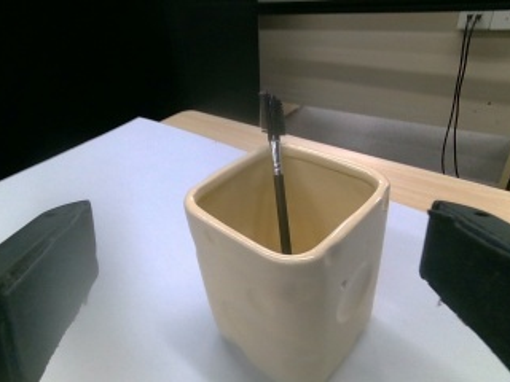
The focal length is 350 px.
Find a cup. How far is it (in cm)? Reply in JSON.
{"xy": [292, 300], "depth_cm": 14.3}
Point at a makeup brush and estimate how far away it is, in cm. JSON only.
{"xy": [271, 104], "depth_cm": 19.0}
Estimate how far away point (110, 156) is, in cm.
48.4
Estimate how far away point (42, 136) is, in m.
0.821
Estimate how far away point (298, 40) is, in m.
1.477
